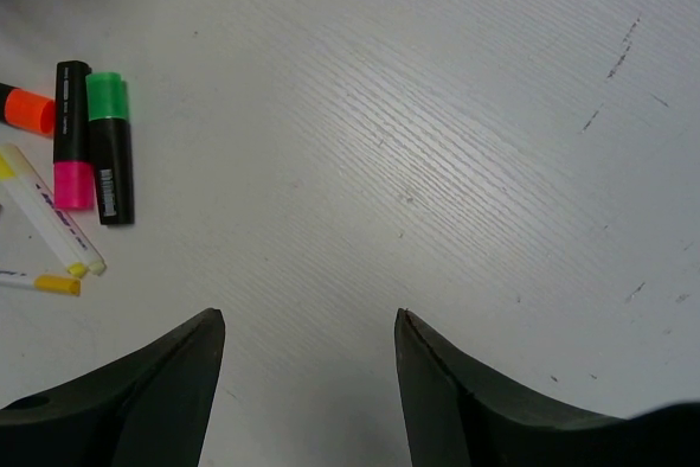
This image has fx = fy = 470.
- how far is the pink-ended highlighter at x=74, y=172 away from the gripper tips
(in m) A rough figure will do.
- Approximately 0.26 m
- left/right distance from the fingertips to the green cap at x=106, y=87
(in m) A rough figure will do.
- 0.15 m left
- Along the approach axis only, how far from the fingertips to the green cap at x=106, y=87 in m? A rough figure will do.
- Approximately 0.22 m
